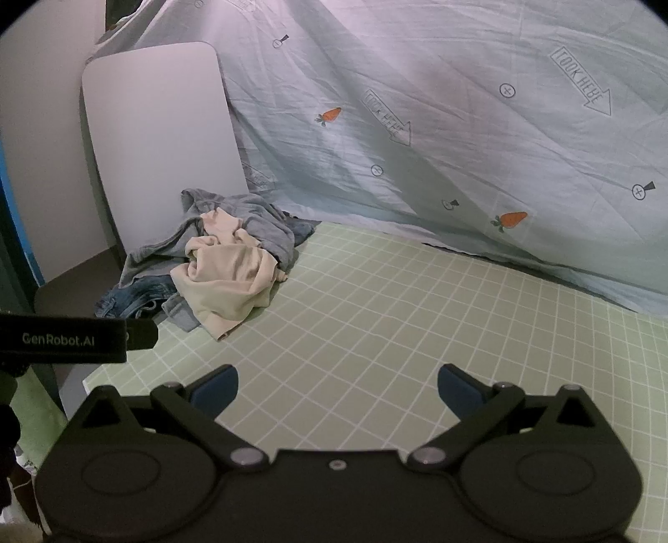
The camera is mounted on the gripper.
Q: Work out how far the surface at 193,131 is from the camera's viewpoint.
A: about 0.650m
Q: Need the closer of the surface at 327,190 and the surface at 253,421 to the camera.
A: the surface at 253,421
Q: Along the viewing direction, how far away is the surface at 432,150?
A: about 0.535m
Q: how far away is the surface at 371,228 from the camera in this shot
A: about 0.752m
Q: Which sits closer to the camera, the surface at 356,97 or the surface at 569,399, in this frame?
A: the surface at 569,399
